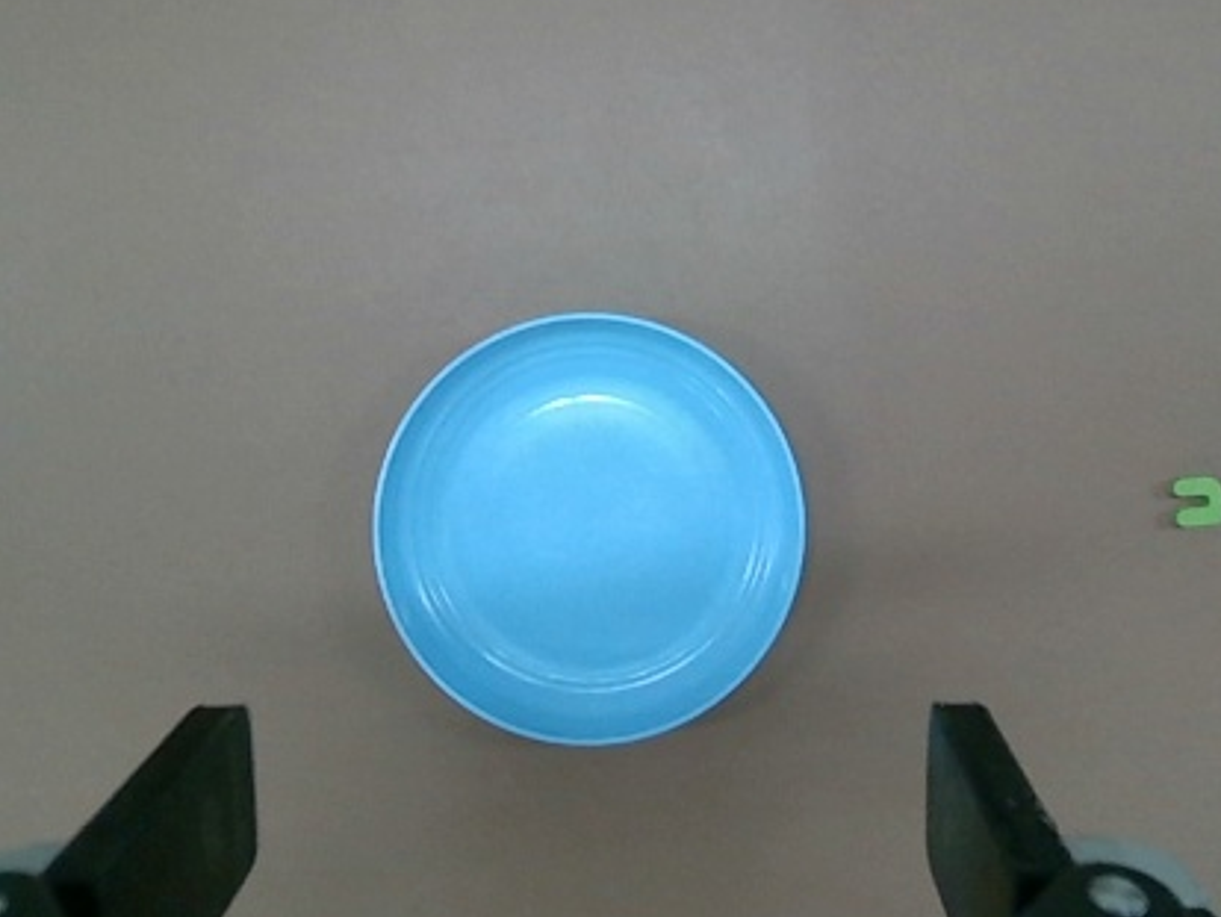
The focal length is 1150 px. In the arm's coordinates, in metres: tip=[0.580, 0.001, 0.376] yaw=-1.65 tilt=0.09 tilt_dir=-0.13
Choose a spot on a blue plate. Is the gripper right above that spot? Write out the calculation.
Blue plate: pixel (588, 496)
Spot straight below the gripper: (644, 430)
Offset right in the image: about -0.028 m
Offset up in the image: about -0.031 m
Image right, in the arm's axes = (cos(yaw), sin(yaw)) = (cos(-1.65), sin(-1.65)) = (-0.079, -0.997)
Image up, in the arm's axes = (-sin(yaw), cos(yaw)) = (0.997, -0.079)
Move = offset right * image right + offset up * image up = -0.028 * (-0.079, -0.997) + (-0.031) * (0.997, -0.079) = (-0.029, 0.030) m
Goal = tip + move = (0.580, 0.001) + (-0.029, 0.030) = (0.551, 0.031) m
Length of the move = sqrt((-0.029)^2 + 0.030^2) = 0.042 m
Lined up (within 0.02 m)? 0.042 >= 0.02, so no
